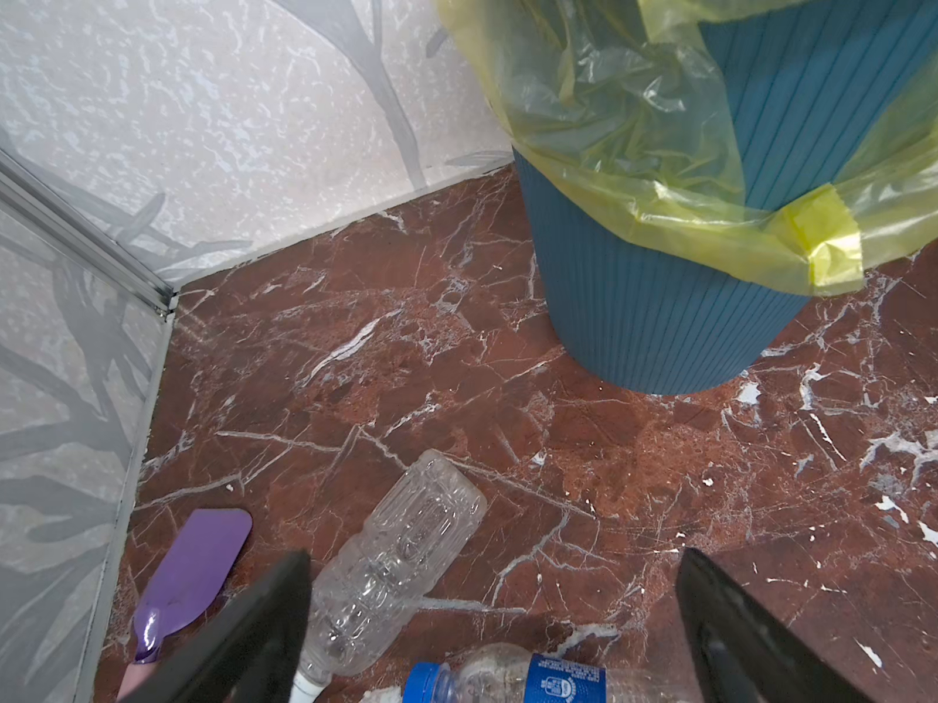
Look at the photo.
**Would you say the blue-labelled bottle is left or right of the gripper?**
right

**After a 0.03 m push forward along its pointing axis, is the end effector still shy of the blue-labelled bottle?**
yep

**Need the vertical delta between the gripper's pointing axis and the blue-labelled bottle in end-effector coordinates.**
0.154 m down

